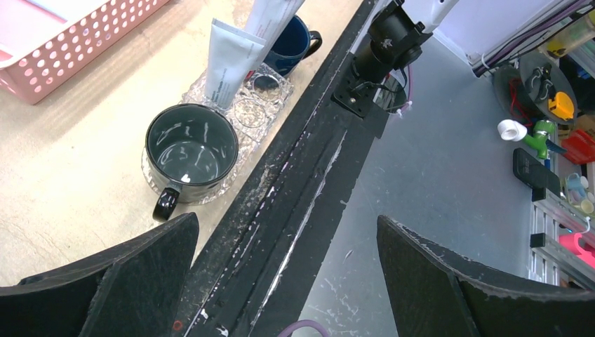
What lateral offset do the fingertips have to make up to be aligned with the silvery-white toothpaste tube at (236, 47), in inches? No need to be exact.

Left 2 in.

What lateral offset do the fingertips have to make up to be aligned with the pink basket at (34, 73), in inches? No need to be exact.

Left 10 in.

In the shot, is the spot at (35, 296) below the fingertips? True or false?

True.

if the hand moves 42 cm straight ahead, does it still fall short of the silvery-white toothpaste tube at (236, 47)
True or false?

False.

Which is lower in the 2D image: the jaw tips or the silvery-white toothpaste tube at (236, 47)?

The jaw tips.

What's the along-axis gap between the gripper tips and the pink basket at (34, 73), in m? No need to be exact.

Approx. 0.19 m.

